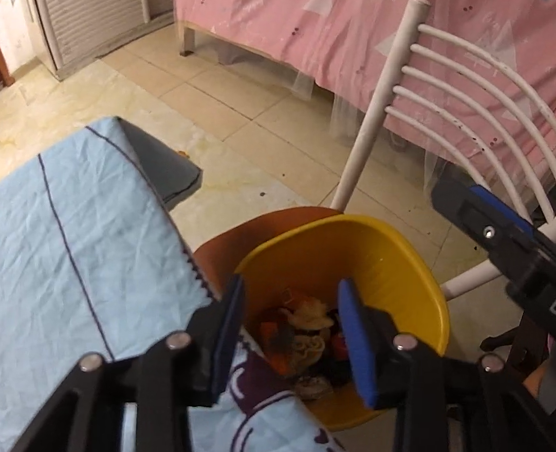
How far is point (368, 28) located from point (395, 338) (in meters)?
1.151

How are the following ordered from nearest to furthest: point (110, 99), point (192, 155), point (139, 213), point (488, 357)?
point (488, 357) → point (139, 213) → point (192, 155) → point (110, 99)

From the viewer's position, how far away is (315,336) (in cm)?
44.1

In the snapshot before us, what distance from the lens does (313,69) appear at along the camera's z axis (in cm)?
112.1

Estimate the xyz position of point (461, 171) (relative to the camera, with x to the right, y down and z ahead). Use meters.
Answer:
(0.730, -0.212, 1.022)

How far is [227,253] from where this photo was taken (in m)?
0.549

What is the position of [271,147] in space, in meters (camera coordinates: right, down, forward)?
(-0.029, -0.336, 1.258)

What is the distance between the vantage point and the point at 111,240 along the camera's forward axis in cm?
18.4

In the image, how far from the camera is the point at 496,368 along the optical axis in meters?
0.059

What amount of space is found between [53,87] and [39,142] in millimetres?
555

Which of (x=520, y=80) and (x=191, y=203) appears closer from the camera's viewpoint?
(x=520, y=80)

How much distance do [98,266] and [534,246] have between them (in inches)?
9.45

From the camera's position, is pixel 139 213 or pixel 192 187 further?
pixel 192 187

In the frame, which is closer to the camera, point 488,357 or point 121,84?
point 488,357

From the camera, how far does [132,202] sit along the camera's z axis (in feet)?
0.653

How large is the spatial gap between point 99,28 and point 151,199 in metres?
2.081

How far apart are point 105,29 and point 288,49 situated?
54.52 inches

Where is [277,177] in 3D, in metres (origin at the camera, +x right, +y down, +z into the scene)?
(-0.001, -0.194, 1.183)

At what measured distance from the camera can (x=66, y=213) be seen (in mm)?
189

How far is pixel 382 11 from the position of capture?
0.825 m

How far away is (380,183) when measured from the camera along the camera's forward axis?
3.935 feet

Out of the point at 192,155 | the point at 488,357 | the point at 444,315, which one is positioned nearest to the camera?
the point at 488,357

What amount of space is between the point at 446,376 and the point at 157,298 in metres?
0.158
